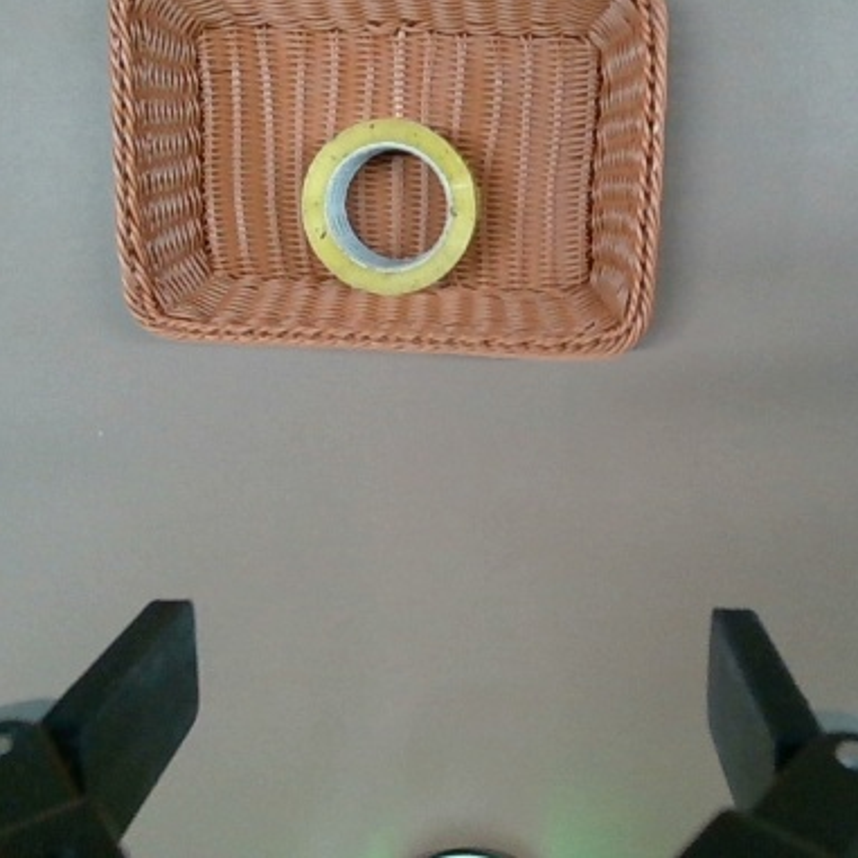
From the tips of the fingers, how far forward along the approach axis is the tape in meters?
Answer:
About 0.408 metres.
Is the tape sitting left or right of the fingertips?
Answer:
Left.
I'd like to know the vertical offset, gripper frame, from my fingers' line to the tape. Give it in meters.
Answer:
0.070 metres up.
